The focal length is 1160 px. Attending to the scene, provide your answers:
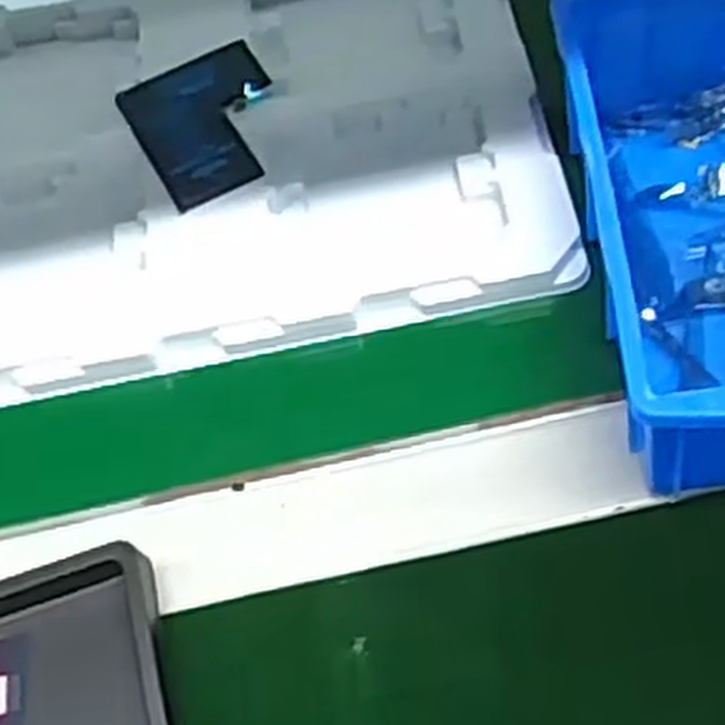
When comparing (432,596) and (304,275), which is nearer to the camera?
(432,596)

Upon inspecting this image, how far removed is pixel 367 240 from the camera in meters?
0.451

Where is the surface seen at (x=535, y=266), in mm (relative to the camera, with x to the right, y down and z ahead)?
(64, -35, 424)

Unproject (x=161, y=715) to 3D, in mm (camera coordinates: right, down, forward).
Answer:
(-56, 100, 334)

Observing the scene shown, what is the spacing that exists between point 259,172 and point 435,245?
0.263 ft

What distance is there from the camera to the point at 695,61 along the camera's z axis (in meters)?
0.457

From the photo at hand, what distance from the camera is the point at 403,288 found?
42.9 cm

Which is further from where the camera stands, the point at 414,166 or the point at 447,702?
the point at 414,166

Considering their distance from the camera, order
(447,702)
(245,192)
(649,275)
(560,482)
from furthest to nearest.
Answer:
1. (245,192)
2. (649,275)
3. (560,482)
4. (447,702)

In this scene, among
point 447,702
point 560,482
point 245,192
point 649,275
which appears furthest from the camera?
point 245,192

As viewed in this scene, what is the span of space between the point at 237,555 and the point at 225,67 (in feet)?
0.752

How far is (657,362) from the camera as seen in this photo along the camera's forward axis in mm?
399

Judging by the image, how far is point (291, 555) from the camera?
15.07 inches

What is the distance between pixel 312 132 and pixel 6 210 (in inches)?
5.10

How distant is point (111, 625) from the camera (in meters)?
0.355

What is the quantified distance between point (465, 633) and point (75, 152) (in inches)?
10.80

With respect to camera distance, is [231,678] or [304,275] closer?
[231,678]

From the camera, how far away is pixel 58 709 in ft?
1.141

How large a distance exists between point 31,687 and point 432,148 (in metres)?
0.256

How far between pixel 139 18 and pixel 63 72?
0.042 meters

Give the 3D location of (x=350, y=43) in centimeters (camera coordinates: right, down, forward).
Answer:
(-0.5, -14.3, 52.8)

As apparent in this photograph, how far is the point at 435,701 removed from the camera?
0.347 m

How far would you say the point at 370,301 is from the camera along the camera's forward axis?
16.95 inches
